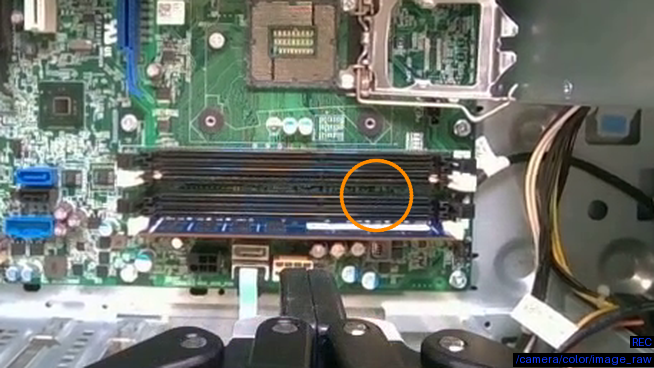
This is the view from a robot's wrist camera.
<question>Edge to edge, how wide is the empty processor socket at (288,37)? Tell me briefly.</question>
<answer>The estimated width of the empty processor socket at (288,37) is 4.0 cm.</answer>
